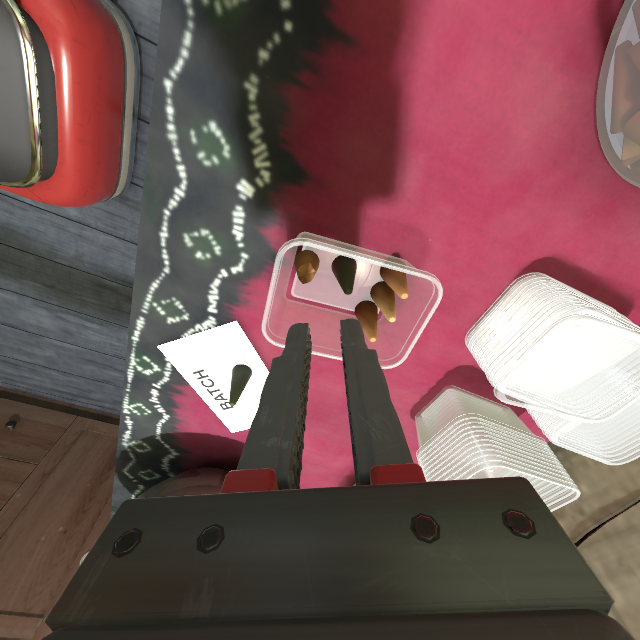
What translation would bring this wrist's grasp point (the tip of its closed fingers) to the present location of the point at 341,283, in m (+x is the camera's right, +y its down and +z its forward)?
(0.010, -0.031, 0.015)

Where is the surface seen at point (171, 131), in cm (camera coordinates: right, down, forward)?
(-8.3, -10.5, 16.5)

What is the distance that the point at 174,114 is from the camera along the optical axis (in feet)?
0.526

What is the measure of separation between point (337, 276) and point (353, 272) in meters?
0.011

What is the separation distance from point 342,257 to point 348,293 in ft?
0.115

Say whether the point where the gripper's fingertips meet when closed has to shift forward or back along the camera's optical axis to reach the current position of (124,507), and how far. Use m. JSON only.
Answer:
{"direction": "back", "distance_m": 0.109}

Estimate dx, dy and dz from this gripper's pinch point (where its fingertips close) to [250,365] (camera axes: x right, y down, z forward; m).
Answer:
(-0.065, 0.032, 0.093)

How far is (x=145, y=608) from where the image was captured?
43mm

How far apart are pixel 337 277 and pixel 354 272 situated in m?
0.012

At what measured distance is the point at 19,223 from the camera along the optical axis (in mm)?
944

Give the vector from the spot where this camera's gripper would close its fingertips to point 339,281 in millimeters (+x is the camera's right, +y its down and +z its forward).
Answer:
(9, -33, 19)

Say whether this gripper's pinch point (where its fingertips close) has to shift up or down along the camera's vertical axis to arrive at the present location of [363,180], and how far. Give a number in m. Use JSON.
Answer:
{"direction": "up", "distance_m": 0.093}

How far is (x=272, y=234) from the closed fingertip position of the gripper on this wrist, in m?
0.080

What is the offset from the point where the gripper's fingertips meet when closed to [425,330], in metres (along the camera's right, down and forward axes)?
(0.084, 0.000, 0.074)

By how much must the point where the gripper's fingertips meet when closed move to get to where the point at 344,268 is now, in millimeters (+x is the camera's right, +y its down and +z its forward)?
(13, -42, 22)

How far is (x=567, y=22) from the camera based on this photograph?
140 mm

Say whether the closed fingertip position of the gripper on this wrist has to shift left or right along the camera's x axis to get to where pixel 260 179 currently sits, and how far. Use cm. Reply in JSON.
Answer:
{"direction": "left", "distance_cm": 3.9}

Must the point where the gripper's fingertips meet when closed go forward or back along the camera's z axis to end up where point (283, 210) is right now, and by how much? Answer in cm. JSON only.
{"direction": "forward", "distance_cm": 2.1}

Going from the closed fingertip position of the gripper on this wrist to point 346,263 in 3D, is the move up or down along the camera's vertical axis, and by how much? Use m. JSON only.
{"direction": "up", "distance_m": 0.046}

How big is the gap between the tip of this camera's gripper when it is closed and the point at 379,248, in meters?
0.077
